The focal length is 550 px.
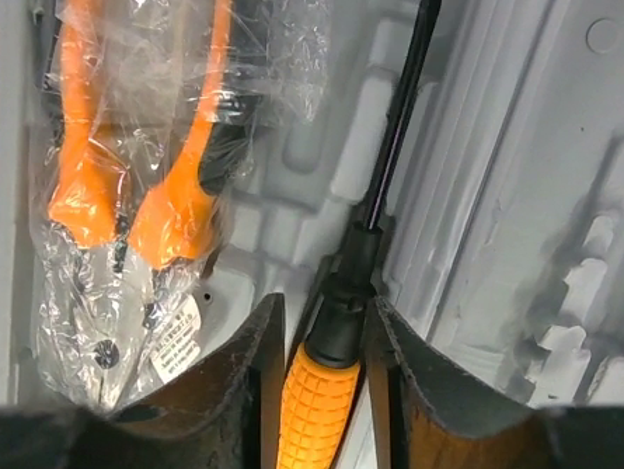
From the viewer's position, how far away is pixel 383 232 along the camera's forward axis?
0.158 metres

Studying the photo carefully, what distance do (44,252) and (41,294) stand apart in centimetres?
2.1

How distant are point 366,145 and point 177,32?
56mm

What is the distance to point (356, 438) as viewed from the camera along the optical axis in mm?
187

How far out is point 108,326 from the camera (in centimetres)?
17.0

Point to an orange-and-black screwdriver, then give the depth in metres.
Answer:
(320, 398), 0.163 metres

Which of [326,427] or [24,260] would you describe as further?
[24,260]

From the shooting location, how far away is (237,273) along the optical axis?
0.167 m

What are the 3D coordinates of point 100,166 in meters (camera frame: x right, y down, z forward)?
(-0.057, -0.018, 0.150)

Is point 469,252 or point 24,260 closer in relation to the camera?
point 469,252

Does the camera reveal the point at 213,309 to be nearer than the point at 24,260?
Yes

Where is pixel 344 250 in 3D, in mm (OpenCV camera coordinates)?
(10, 5, 161)

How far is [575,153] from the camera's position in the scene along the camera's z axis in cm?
14.8

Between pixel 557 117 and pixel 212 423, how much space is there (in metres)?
0.124

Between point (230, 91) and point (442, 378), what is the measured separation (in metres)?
0.089

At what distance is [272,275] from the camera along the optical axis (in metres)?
0.166

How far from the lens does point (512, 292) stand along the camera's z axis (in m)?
0.161

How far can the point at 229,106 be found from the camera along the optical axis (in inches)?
5.58
